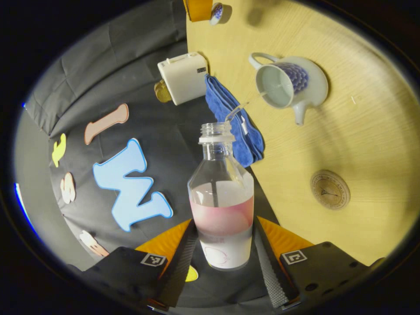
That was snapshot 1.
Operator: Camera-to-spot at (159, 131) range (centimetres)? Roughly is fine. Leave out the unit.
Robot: 50
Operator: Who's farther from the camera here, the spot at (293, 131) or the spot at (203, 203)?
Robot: spot at (293, 131)
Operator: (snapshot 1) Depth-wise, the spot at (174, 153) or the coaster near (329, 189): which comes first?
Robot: coaster near (329, 189)
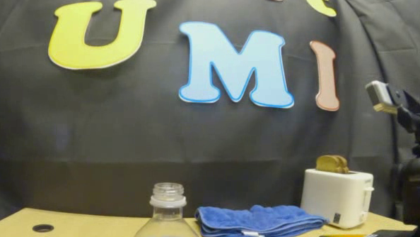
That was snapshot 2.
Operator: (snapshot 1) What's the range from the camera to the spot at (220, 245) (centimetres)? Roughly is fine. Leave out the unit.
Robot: 11
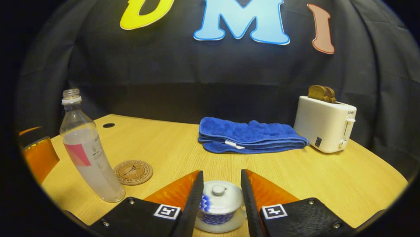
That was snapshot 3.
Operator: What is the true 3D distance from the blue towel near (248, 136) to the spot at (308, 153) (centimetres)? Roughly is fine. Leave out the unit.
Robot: 20
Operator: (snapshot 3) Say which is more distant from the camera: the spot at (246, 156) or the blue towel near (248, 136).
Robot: blue towel near (248, 136)
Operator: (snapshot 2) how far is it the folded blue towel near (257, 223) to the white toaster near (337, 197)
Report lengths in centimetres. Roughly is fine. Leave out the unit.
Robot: 25
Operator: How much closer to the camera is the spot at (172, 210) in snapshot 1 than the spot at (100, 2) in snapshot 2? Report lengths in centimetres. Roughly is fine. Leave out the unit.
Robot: 15
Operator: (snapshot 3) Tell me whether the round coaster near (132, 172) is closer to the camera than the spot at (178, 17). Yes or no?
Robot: Yes
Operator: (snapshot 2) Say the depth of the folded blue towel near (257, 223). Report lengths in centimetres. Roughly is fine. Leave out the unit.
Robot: 51
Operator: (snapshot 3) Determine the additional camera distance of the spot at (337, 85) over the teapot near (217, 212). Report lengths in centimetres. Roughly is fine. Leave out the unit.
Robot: 35
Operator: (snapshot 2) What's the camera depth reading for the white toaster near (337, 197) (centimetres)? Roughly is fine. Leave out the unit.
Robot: 54
